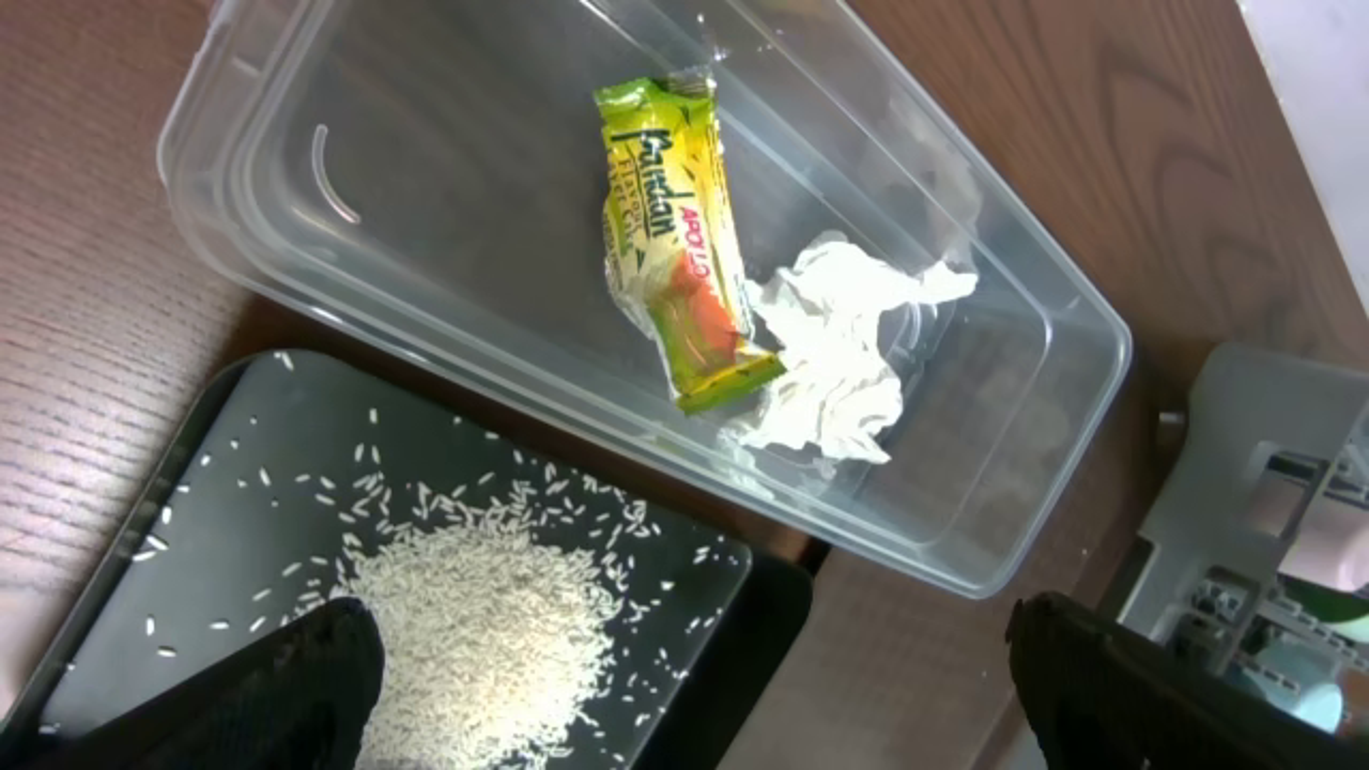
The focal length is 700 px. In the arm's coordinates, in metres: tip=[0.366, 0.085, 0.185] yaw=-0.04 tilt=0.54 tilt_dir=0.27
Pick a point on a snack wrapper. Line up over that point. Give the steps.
Snack wrapper: pixel (677, 276)
Going straight down, the gripper lands at: (433, 344)
Gap right in the image ~ 0.090 m
Gap up in the image ~ 0.021 m
Image right, in the arm's axes = (cos(yaw), sin(yaw)) = (cos(-0.04), sin(-0.04)) = (0.999, -0.040)
Image up, in the arm's axes = (-sin(yaw), cos(yaw)) = (0.040, 0.999)
Move = gap right * image right + gap up * image up = 0.090 * (0.999, -0.040) + 0.021 * (0.040, 0.999) = (0.091, 0.017) m
Goal = tip + move = (0.366, 0.085) + (0.091, 0.017) = (0.457, 0.102) m
Length of the move = sqrt(0.091**2 + 0.017**2) = 0.093 m
Lined up already (within 0.02 m)? 0.093 >= 0.02, so no
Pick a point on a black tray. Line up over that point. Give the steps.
Black tray: pixel (279, 420)
Going straight down, the gripper lands at: (433, 344)
Gap right in the image ~ -0.052 m
Gap up in the image ~ -0.023 m
Image right, in the arm's axes = (cos(yaw), sin(yaw)) = (cos(-0.04), sin(-0.04)) = (0.999, -0.040)
Image up, in the arm's axes = (-sin(yaw), cos(yaw)) = (0.040, 0.999)
Move = gap right * image right + gap up * image up = -0.052 * (0.999, -0.040) + (-0.023) * (0.040, 0.999) = (-0.053, -0.021) m
Goal = tip + move = (0.366, 0.085) + (-0.053, -0.021) = (0.313, 0.064) m
Length of the move = sqrt((-0.053)**2 + (-0.021)**2) = 0.057 m
Lined up already (within 0.02 m)? 0.057 >= 0.02, so no
